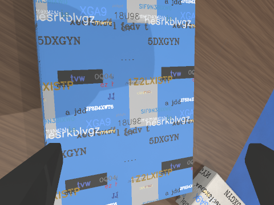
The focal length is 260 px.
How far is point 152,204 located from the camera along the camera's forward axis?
0.811ft

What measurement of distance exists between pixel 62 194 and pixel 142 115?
8.6 cm

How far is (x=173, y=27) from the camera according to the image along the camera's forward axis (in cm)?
21.0

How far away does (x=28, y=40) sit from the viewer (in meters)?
0.185

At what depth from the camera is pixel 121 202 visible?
215 mm

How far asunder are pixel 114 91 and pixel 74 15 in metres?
0.062

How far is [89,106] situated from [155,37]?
7.5cm

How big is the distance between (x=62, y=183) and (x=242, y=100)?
196mm

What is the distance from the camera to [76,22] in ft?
0.591

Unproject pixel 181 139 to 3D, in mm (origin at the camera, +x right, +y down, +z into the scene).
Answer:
(39, 33, 229)

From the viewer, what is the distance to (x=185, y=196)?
0.829 feet

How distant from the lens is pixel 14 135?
19.0 centimetres

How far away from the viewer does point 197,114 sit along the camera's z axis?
9.96 inches

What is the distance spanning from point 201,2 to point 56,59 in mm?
144

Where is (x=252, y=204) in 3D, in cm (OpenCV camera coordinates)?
(13.4, 11.9, 30.3)

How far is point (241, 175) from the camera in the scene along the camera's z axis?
11.38 inches

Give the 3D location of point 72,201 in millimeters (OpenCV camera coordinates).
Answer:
(-49, 76, 198)

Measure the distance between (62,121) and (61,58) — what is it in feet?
0.149
